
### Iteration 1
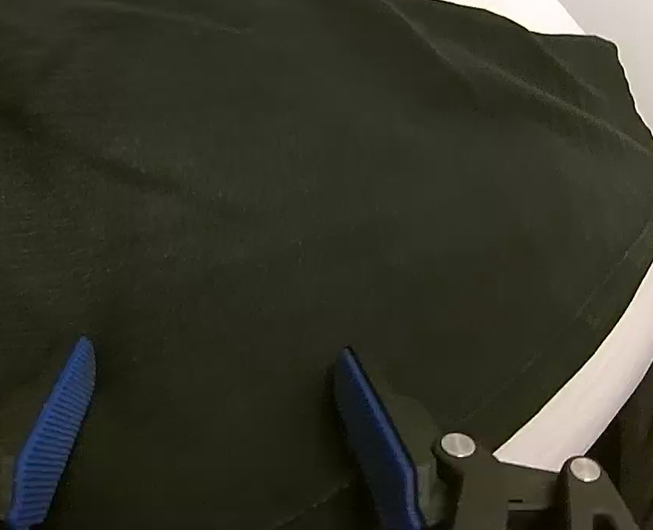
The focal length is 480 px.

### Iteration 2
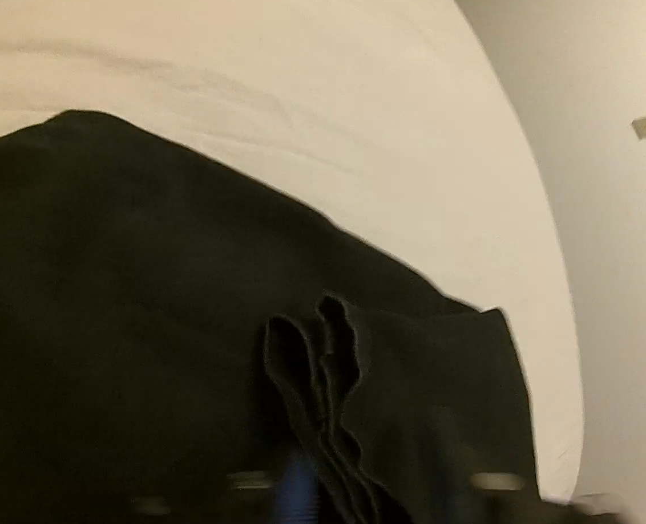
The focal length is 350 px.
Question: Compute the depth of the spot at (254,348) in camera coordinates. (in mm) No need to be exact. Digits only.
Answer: 145

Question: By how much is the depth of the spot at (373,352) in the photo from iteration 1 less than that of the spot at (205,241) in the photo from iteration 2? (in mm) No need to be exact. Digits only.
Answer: 25

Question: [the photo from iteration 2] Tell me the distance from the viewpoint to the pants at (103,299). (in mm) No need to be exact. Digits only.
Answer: 129

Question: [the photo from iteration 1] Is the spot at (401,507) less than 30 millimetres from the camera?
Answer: no

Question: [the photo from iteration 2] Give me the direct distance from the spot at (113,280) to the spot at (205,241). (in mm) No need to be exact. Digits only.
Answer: 46

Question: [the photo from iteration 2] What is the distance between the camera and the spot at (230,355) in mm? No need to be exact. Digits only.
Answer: 140

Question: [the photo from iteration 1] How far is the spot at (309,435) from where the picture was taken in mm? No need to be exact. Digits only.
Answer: 114

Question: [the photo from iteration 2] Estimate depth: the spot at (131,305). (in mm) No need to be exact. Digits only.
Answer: 133

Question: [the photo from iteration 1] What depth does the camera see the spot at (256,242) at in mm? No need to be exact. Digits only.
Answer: 126

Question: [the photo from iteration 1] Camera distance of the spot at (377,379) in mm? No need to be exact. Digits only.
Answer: 104

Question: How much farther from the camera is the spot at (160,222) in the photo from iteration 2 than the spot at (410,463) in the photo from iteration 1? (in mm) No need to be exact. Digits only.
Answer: 73

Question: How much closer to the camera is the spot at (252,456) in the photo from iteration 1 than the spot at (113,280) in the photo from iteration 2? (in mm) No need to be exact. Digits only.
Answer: 28

